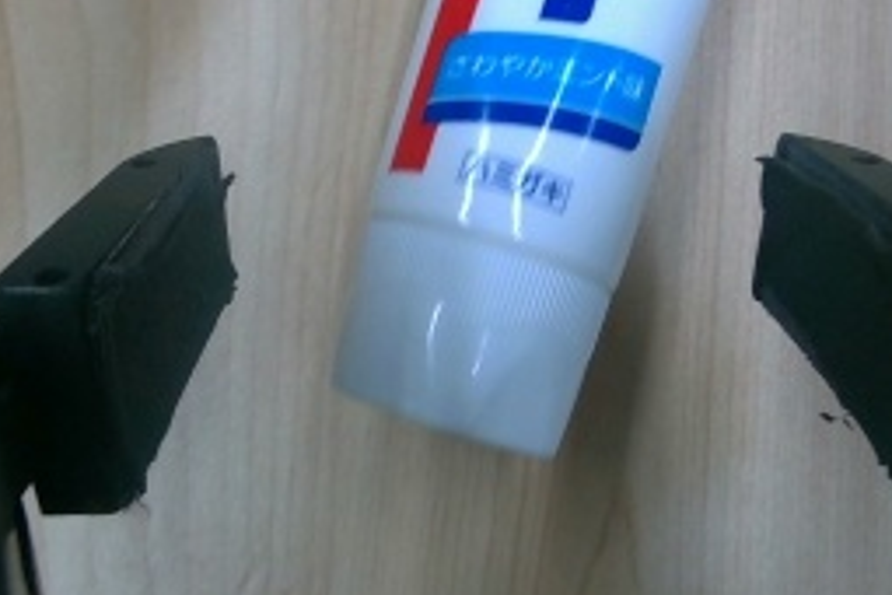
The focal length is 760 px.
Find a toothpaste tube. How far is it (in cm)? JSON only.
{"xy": [522, 103], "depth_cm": 10.4}
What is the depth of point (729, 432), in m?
0.132
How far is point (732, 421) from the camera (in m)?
0.132
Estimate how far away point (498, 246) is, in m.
0.102
